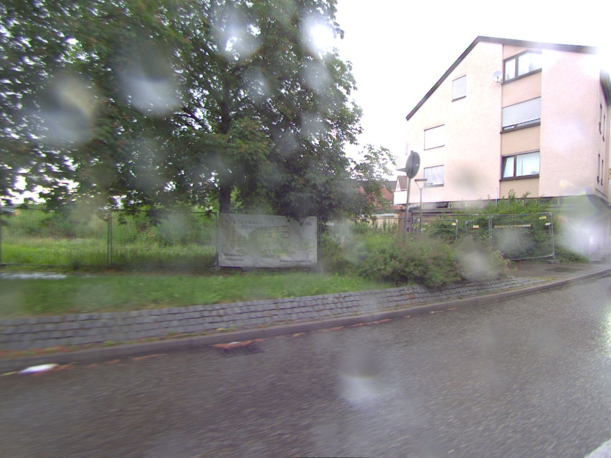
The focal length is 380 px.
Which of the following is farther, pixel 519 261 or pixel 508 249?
pixel 508 249

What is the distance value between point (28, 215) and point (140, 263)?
21.6 meters

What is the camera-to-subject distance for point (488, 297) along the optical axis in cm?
829

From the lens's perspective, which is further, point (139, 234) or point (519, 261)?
point (139, 234)

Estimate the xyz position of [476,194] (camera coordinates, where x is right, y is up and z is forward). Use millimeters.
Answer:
(10757, 2063, 22942)

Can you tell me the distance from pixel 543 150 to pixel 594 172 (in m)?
4.24

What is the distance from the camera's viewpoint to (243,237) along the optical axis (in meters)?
13.1

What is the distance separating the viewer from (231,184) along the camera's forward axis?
12.0 m

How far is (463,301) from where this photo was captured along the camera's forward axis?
7769 mm

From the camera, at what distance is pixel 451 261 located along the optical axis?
813 centimetres

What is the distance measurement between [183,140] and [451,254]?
9.74m

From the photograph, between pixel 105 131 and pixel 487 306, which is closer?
pixel 105 131

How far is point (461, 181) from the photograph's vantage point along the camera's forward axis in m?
24.1

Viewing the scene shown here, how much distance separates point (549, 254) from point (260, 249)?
12.7 m

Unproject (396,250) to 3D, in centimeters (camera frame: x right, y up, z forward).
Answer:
(194, -43, 794)

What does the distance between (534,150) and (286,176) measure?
15490 mm

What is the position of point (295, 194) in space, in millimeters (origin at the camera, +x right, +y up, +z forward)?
(-301, 1022, 11492)

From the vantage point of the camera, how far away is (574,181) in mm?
17593

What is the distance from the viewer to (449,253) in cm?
836

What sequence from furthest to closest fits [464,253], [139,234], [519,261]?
[139,234], [519,261], [464,253]

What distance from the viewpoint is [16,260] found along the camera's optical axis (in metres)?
13.3

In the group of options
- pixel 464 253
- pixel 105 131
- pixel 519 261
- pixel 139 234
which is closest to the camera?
pixel 105 131

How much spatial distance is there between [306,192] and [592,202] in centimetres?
1809
